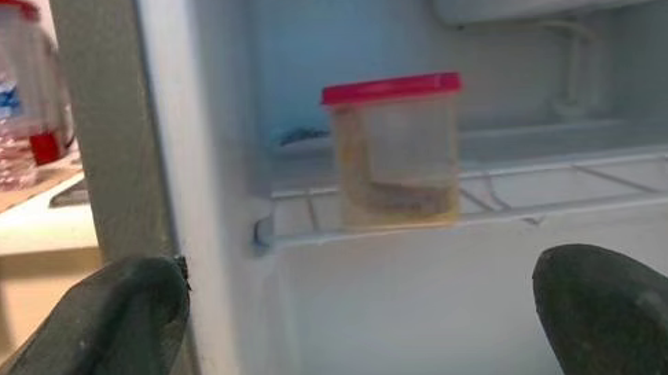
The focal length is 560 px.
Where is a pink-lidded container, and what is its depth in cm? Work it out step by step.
Location: (393, 127)
Opposite edges: (391, 78), (399, 225)
Span in the image = √((399 − 391)² + (225 − 78)²) = 147 px
Actual span ≈ 7.1 cm
Depth = focal length × actual span / span in the image = 560 × 7.1 / 147 = 27.0 cm
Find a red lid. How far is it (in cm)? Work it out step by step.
Location: (373, 92)
Opposite edges: (323, 98), (460, 81)
Span in the image = √((460 − 323)² + (98 − 81)²) = 138 px
Actual span ≈ 6.2 cm
Depth = focal length × actual span / span in the image = 560 × 6.2 / 138 = 25.2 cm
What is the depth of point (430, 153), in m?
0.263
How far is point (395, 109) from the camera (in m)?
0.254
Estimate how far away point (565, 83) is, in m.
0.496
